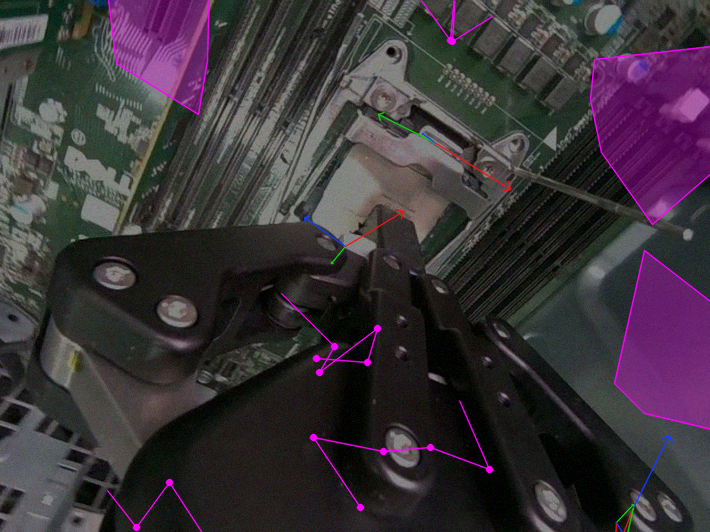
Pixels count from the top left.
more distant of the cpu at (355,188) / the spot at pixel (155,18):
The cpu at (355,188)
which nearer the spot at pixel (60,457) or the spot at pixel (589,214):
The spot at pixel (589,214)
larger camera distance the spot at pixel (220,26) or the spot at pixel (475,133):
The spot at pixel (475,133)
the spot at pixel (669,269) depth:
6.3 inches
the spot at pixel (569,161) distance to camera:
6.4 inches
